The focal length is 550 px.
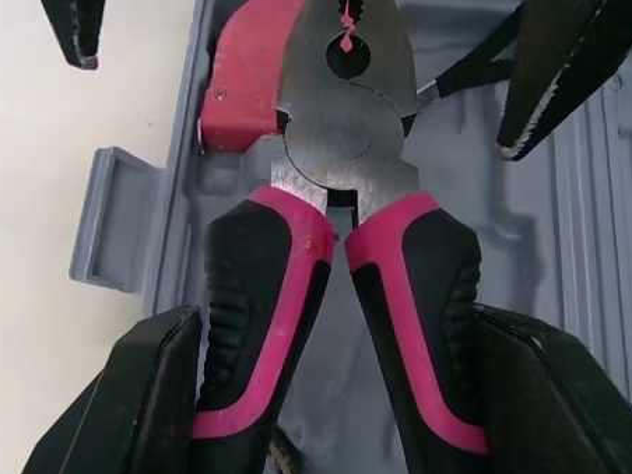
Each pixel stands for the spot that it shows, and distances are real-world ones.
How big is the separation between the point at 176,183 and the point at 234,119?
0.088ft

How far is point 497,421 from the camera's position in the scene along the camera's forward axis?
81 millimetres

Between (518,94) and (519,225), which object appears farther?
(519,225)

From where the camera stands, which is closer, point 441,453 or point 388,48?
point 441,453

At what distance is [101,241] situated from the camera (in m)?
0.144

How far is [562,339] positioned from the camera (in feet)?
0.247

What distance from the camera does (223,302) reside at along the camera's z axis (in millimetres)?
91

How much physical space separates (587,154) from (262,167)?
0.097 m

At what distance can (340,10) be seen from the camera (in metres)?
0.120

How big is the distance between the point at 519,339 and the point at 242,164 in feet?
0.396

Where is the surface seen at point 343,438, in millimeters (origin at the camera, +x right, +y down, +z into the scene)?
(8, 57, 154)

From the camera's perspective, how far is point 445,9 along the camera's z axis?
19.0 centimetres

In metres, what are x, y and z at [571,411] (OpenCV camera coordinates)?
(0.029, 0.020, 0.063)

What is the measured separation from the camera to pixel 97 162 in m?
0.149

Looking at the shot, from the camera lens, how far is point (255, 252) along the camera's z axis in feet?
0.306

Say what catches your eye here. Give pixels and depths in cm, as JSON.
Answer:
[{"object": "pliers", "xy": [341, 155], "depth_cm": 10.6}]

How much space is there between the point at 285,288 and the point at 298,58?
0.050m

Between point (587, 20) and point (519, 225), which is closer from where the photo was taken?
point (587, 20)
